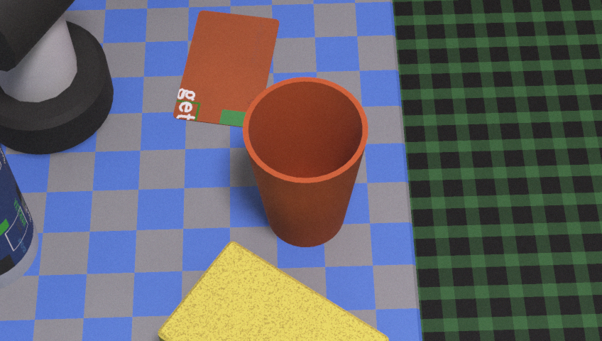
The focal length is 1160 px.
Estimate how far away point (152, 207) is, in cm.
69.1
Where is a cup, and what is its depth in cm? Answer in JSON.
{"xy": [305, 146], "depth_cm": 66.9}
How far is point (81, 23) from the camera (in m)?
0.761
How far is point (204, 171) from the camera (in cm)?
70.3
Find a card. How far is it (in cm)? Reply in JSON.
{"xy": [226, 67], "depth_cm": 74.1}
